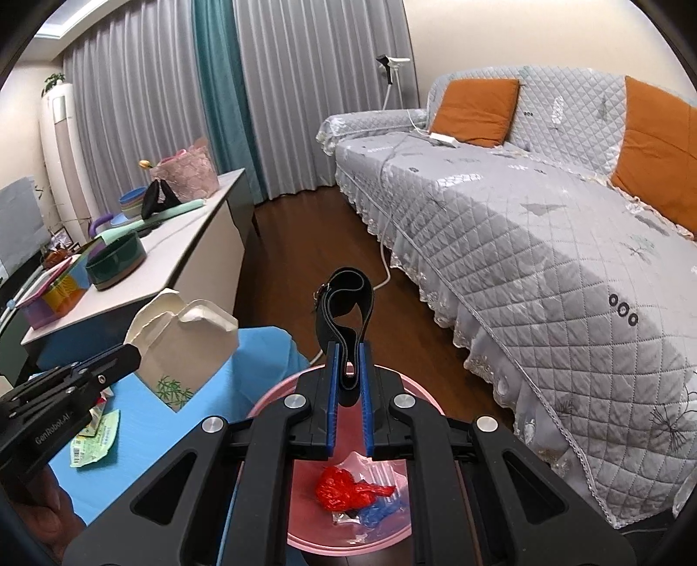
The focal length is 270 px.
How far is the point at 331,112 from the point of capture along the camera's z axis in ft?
5.956

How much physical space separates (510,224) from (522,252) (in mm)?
51

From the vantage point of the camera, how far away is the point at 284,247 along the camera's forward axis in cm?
133.6

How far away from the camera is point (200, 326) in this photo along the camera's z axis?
0.585 ft

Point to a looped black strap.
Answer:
(349, 304)

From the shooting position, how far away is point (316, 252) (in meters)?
1.250

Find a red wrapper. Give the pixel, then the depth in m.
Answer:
[344, 489], 0.361 m

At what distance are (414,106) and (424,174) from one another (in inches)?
70.25

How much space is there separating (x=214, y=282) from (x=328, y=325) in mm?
526

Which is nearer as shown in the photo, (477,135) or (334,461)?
(334,461)

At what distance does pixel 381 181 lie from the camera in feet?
2.741

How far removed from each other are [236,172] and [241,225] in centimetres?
41.0

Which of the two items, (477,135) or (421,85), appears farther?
(421,85)

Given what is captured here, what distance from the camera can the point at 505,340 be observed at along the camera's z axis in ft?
1.354

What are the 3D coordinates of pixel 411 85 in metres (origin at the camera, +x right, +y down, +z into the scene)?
(0.523, -1.667, 1.728)

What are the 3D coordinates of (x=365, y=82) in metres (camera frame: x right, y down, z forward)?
(0.143, -1.654, 1.723)

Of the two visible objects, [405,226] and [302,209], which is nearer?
[405,226]

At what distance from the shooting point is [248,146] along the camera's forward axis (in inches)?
70.20

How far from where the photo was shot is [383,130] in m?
1.479
